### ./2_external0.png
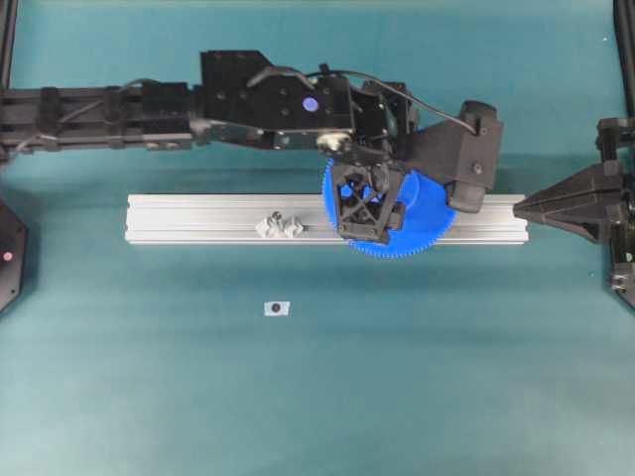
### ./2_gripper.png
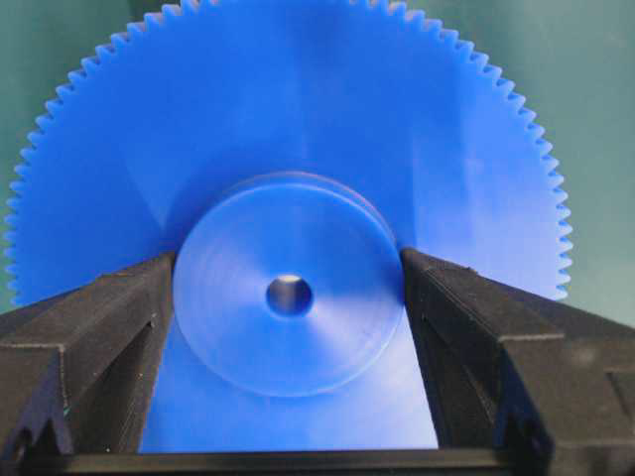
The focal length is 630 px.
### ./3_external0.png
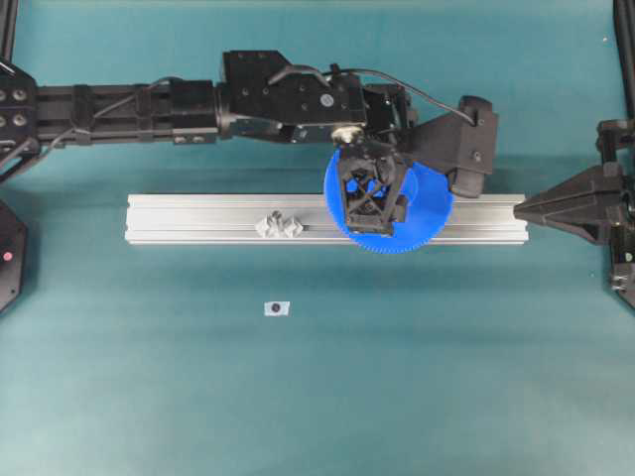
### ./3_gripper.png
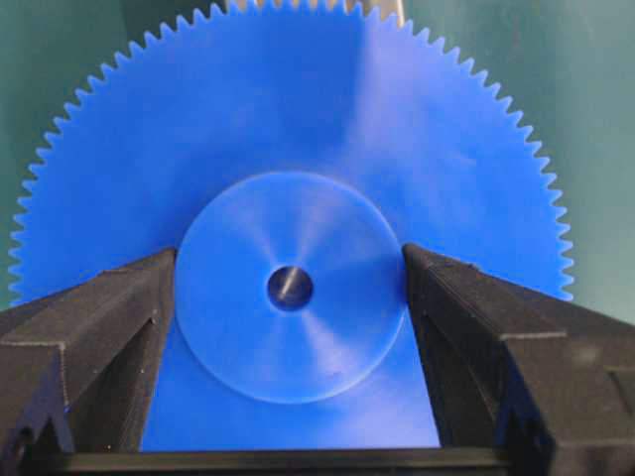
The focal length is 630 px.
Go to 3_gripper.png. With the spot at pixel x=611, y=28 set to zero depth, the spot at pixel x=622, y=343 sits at -15 centimetres.
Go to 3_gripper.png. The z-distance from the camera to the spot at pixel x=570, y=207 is 26 centimetres.
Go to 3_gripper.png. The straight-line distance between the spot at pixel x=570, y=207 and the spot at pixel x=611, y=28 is 7 centimetres.
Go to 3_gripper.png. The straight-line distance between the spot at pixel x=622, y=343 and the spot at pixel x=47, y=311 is 10 centimetres.
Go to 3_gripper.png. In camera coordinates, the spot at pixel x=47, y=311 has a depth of 12 centimetres.
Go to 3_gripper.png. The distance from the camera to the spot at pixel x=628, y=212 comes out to 26 centimetres.
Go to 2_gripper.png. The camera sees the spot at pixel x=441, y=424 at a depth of 13 centimetres.
